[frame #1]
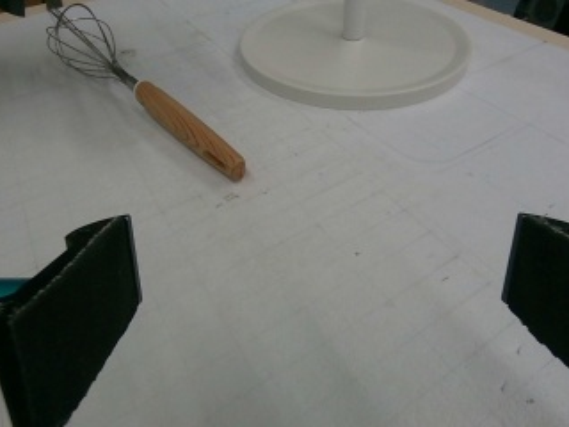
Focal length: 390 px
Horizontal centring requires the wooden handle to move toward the right.
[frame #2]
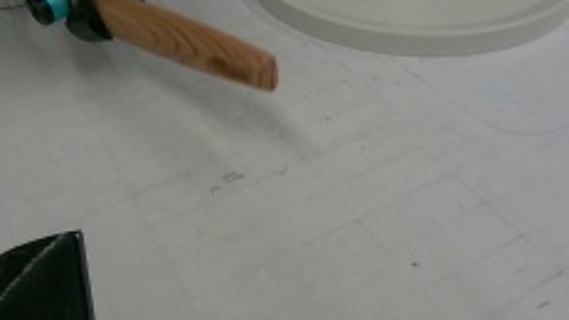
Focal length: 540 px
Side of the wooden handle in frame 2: left.
